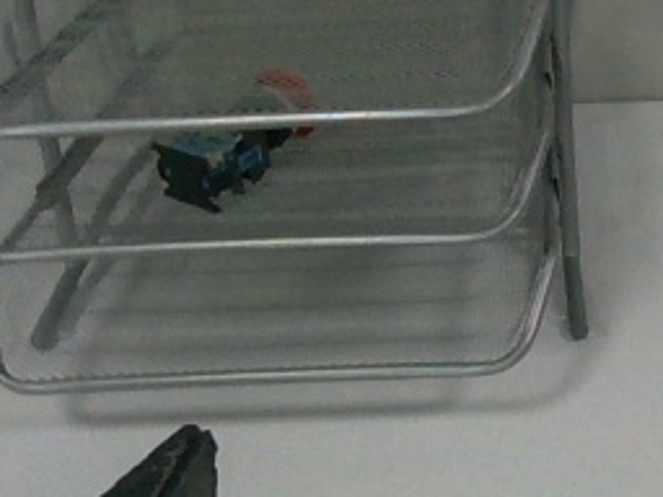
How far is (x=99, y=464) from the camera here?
1.641 ft

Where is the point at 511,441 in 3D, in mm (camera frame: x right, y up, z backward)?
(82, -88, -467)

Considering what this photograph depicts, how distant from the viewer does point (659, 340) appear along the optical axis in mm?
509

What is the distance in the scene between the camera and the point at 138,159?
23.46 inches

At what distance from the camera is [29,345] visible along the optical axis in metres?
0.584

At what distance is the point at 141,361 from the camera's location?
56.0 cm

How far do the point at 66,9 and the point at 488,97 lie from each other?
0.286 meters

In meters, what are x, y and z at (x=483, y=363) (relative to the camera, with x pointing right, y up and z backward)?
(0.067, -0.051, -0.454)

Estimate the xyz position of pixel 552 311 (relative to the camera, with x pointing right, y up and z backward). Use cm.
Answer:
(11.8, -3.4, -54.1)

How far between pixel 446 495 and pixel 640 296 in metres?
0.169

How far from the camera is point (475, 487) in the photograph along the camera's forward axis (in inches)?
17.67

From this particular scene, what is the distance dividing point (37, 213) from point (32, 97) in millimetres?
59

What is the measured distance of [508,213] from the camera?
16.87 inches

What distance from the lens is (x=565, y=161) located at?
0.486 meters

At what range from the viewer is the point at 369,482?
1.512ft
